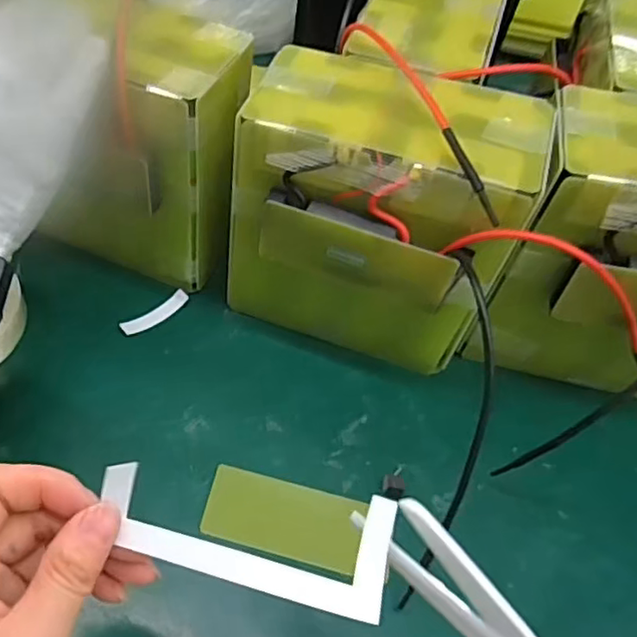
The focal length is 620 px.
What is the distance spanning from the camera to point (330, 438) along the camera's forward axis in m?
0.36

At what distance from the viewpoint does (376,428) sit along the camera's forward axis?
1.202 ft

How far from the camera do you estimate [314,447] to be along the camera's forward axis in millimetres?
353

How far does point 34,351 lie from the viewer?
36.2 cm

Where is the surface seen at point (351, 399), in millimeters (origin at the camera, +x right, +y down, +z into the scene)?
(15, 50, 378)

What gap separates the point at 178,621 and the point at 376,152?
237 millimetres

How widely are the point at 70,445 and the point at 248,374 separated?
11.3 cm

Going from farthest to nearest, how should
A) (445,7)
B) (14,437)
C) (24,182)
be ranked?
(445,7)
(14,437)
(24,182)

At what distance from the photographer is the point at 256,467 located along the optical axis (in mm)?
337

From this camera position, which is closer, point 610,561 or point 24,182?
point 24,182

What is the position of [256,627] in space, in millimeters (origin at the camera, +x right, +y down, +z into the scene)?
(-32, 148, 285)

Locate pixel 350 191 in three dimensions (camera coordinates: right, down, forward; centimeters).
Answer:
(1.1, -5.9, 30.4)

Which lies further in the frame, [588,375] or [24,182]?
[588,375]

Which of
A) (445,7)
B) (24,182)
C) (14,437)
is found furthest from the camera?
(445,7)

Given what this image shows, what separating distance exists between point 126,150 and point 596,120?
231 millimetres

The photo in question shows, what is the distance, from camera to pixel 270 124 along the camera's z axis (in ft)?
0.97

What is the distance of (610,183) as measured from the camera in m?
0.30

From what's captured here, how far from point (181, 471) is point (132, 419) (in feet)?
0.15

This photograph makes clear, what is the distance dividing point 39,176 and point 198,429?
0.528ft

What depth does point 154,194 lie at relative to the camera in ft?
1.14

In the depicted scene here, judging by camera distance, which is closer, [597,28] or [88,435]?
[88,435]

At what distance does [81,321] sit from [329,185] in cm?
18.6

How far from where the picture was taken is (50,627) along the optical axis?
0.555 feet
